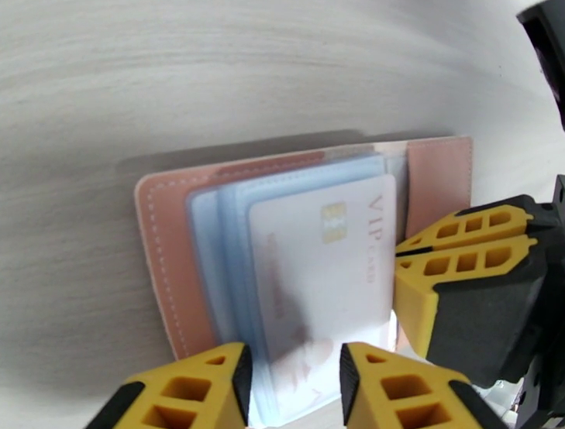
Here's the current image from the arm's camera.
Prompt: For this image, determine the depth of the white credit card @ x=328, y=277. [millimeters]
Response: 100 mm

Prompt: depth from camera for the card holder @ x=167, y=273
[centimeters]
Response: 8.3 cm

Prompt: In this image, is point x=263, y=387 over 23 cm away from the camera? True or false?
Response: False

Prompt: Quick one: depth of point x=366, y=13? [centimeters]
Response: 10.8 cm

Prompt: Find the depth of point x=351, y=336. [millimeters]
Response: 112 mm

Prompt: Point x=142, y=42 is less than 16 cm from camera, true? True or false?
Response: True

